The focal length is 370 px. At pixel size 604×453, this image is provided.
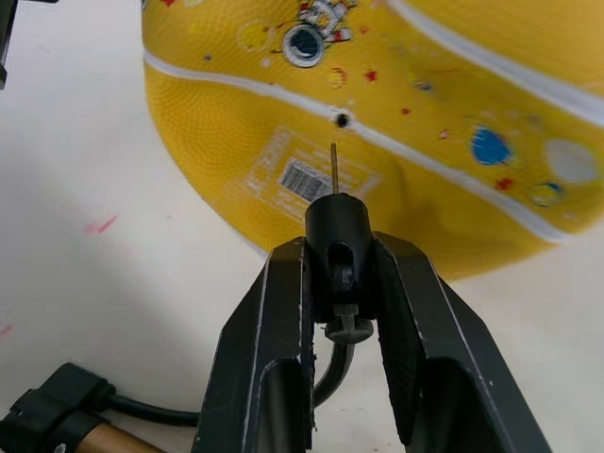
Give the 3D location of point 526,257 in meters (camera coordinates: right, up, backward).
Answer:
(0.070, -0.011, -0.114)

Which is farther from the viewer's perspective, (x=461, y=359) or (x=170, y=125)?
(x=170, y=125)

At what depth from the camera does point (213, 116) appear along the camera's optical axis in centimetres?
14.8

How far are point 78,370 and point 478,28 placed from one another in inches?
9.04

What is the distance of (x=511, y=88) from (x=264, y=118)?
87 millimetres

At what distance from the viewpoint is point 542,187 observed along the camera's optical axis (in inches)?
4.24

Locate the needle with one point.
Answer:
(334, 170)

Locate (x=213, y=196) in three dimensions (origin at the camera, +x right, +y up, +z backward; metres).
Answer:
(-0.037, 0.011, -0.156)

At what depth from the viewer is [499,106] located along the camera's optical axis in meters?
0.10

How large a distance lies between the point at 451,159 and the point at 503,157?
16 mm

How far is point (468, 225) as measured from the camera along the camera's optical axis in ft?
0.40

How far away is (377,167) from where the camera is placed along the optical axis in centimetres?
13.8

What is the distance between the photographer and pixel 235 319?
6.8 cm

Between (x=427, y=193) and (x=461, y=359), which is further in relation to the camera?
(x=427, y=193)

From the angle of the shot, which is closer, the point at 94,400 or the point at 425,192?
the point at 425,192

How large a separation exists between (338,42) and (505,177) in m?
0.07

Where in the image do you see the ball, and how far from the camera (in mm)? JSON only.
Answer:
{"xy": [426, 113], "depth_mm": 122}

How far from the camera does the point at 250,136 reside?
5.91 inches

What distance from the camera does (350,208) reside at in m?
0.10
